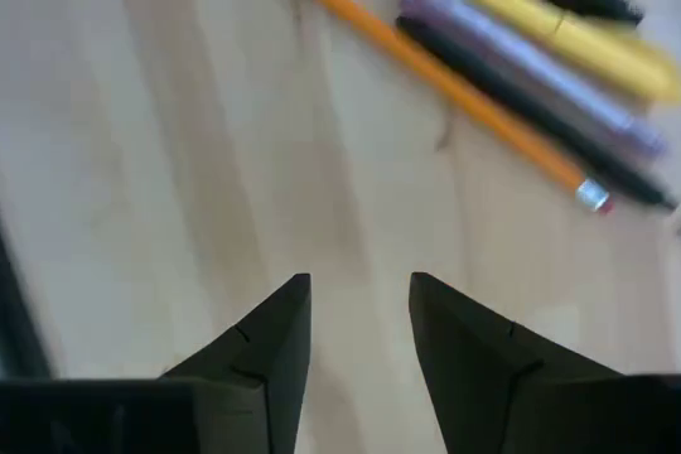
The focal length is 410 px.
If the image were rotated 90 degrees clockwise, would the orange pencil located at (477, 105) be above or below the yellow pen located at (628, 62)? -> above
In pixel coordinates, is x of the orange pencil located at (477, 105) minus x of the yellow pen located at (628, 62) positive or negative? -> negative
